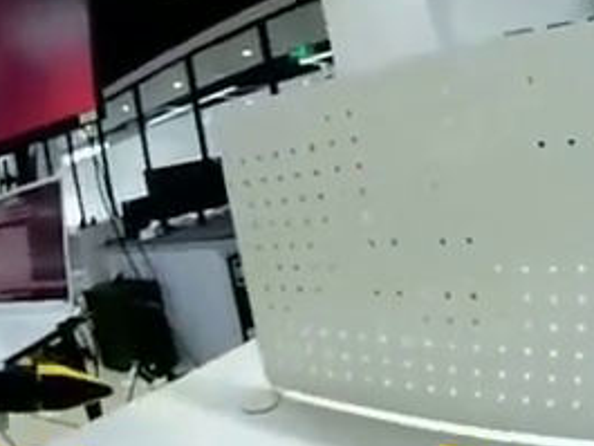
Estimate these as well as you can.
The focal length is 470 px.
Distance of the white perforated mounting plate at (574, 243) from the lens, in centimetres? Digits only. 34
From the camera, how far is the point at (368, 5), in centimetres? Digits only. 266
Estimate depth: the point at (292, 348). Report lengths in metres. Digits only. 0.57
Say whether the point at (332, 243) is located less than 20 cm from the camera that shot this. No
